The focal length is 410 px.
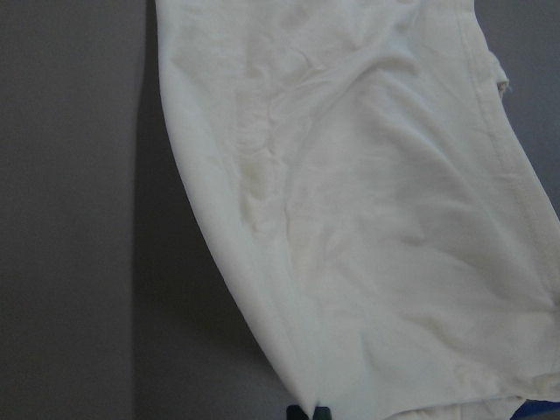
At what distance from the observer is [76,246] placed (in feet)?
0.730

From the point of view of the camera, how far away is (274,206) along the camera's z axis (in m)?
0.253

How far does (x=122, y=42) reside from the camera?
0.249 meters

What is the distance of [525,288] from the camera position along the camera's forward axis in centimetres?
29.1

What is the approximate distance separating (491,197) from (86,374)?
0.294m

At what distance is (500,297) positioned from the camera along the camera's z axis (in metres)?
0.288

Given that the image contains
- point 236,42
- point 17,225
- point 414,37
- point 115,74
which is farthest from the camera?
point 414,37

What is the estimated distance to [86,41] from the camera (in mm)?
241

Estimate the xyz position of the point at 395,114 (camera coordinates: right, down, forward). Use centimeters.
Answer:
(8.3, -7.2, 29.6)

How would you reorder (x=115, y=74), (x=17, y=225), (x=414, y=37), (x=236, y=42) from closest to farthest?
1. (x=17, y=225)
2. (x=115, y=74)
3. (x=236, y=42)
4. (x=414, y=37)

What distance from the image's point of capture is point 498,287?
28.9 centimetres

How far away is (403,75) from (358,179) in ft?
0.306

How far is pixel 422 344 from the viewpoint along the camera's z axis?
10.48 inches

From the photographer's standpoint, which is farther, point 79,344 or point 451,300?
point 451,300

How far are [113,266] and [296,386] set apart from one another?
0.131 meters

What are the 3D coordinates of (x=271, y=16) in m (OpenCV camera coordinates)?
(-0.006, -0.136, 0.282)

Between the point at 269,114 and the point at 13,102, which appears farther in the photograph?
the point at 269,114

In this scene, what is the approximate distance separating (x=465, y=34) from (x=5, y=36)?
0.328m

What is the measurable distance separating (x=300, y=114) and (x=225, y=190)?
0.103m

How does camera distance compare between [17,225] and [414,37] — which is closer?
[17,225]

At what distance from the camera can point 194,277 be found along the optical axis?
0.241 meters

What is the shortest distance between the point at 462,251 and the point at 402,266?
0.158ft

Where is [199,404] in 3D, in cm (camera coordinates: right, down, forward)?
(-4.6, 10.9, 23.1)
